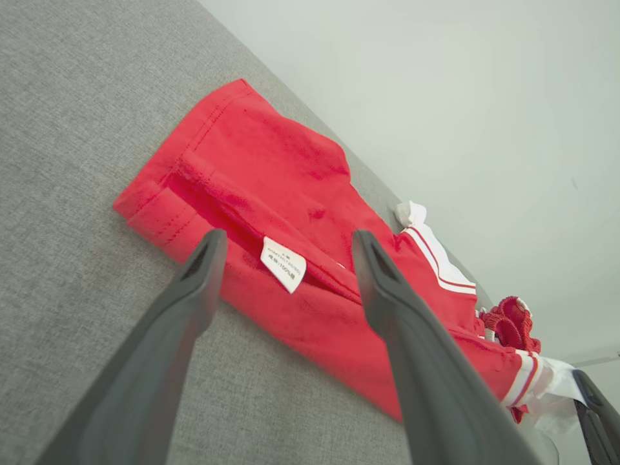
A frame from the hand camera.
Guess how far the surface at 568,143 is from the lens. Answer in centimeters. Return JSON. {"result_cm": 58.7}
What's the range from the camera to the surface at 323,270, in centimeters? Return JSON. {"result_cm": 19.4}
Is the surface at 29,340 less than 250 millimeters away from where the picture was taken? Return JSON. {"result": true}
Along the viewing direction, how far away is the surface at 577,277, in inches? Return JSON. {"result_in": 33.1}
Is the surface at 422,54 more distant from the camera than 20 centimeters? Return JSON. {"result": true}
